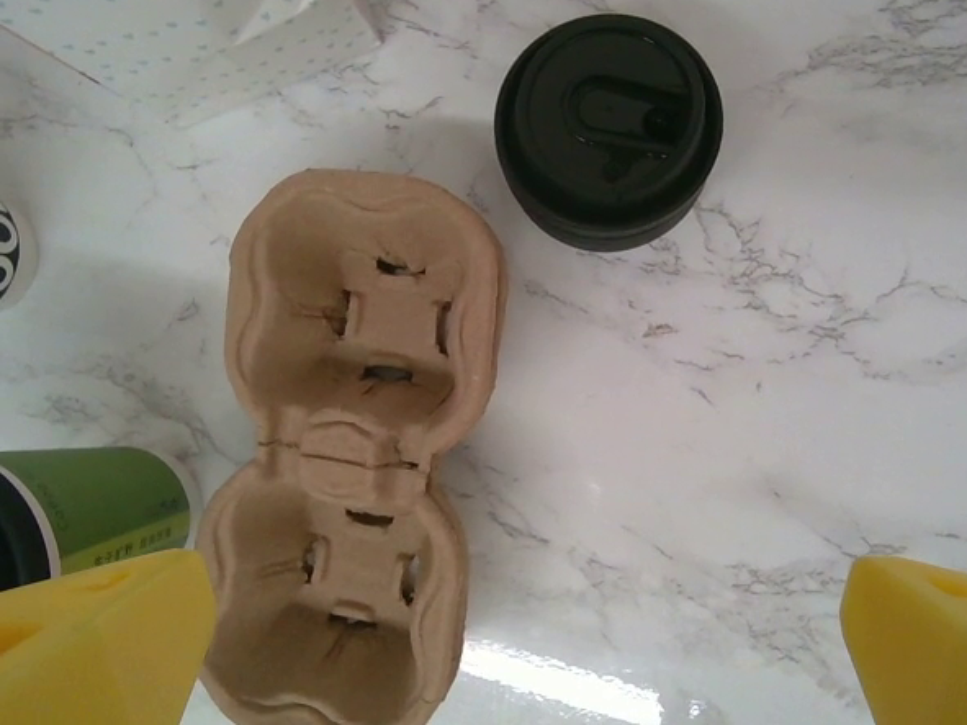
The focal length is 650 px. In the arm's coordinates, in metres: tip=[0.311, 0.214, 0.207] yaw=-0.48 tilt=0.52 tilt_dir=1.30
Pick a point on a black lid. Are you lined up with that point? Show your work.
Black lid: pixel (607, 128)
Going straight down, the gripper lands at: (580, 455)
Gap right in the image ≈ 0.013 m
Gap up in the image ≈ 0.126 m
Image right, in the arm's axes = (cos(yaw), sin(yaw)) = (cos(-0.48), sin(-0.48)) = (0.887, -0.462)
Image up, in the arm's axes = (-sin(yaw), cos(yaw)) = (0.462, 0.887)
Move = gap right * image right + gap up * image up = 0.013 * (0.887, -0.462) + 0.126 * (0.462, 0.887) = (0.070, 0.106) m
Target = tip + move = (0.311, 0.214) + (0.070, 0.106) = (0.381, 0.320) m
Length of the move = sqrt(0.070^2 + 0.106^2) = 0.127 m
Lined up (within 0.02 m)? 0.127 >= 0.02, so no
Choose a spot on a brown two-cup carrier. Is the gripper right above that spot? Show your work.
Brown two-cup carrier: pixel (360, 463)
Going straight down, the gripper lands at: (580, 455)
Gap right in the image ≈ -0.079 m
Gap up in the image ≈ 0.000 m
Image right, in the arm's axes = (cos(yaw), sin(yaw)) = (cos(-0.48), sin(-0.48)) = (0.887, -0.462)
Image up, in the arm's axes = (-sin(yaw), cos(yaw)) = (0.462, 0.887)
Move = gap right * image right + gap up * image up = -0.079 * (0.887, -0.462) + 0.000 * (0.462, 0.887) = (-0.070, 0.036) m
Target = tip + move = (0.311, 0.214) + (-0.070, 0.036) = (0.241, 0.250) m
Length of the move = sqrt((-0.070)^2 + 0.036^2) = 0.079 m
Lined up (within 0.02 m)? 0.079 >= 0.02, so no
